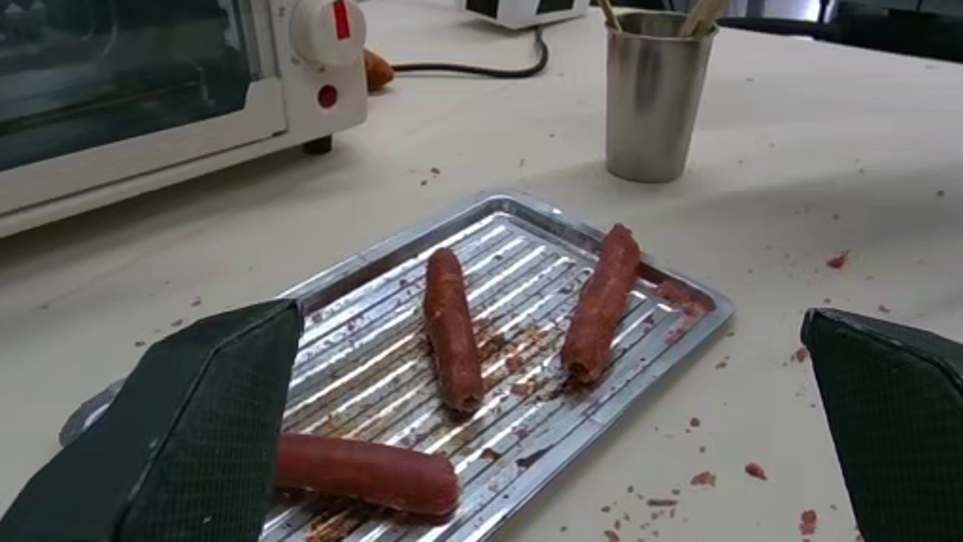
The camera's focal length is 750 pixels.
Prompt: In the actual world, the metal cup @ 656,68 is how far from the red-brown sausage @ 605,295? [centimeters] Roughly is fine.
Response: 17

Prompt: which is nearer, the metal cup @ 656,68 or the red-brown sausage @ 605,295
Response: red-brown sausage

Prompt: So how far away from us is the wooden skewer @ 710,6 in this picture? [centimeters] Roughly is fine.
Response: 39

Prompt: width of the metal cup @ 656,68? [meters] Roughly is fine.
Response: 0.05

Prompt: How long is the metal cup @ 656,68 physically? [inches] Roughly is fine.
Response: 4

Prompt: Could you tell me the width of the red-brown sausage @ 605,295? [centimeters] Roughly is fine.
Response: 2

